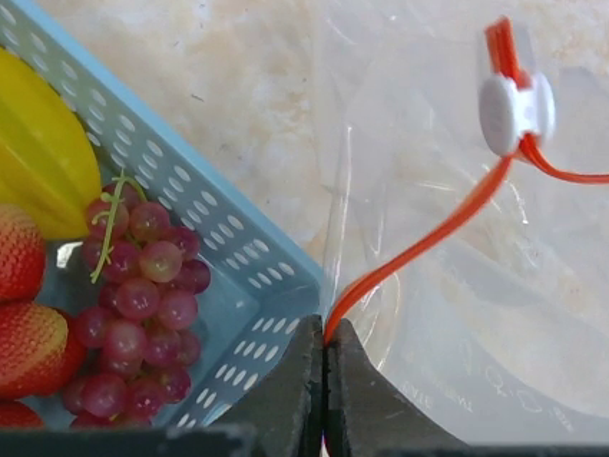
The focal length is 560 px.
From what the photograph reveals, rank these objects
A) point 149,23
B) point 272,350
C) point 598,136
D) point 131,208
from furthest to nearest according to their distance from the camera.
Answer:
point 598,136
point 149,23
point 131,208
point 272,350

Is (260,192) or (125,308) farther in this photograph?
(260,192)

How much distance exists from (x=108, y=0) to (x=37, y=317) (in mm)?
187

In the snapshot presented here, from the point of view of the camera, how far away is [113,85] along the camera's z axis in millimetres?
219

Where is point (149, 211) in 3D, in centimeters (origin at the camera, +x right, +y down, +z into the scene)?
(-7.0, -0.8, 25.8)

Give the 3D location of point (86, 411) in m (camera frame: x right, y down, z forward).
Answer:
(-0.091, 0.076, 0.231)

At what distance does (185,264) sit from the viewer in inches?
10.66

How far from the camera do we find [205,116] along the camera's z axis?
0.320m

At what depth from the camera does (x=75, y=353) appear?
0.238 metres

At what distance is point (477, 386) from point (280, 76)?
0.226 meters

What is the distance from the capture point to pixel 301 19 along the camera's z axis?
35.2 cm

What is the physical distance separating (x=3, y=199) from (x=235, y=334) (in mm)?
127

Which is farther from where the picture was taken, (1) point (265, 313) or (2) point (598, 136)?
(2) point (598, 136)

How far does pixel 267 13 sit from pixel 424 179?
14.1 cm

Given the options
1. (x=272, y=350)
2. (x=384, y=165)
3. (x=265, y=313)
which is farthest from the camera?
(x=384, y=165)

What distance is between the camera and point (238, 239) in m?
0.253

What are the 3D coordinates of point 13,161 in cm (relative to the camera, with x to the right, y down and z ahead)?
(-11.6, -2.7, 22.8)

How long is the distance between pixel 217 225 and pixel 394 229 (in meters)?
0.135

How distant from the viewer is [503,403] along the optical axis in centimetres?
34.8

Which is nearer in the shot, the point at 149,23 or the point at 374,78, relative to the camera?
the point at 149,23

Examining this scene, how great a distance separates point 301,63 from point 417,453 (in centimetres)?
33.4

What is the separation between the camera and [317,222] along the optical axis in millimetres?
331

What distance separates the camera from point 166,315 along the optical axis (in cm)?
24.5
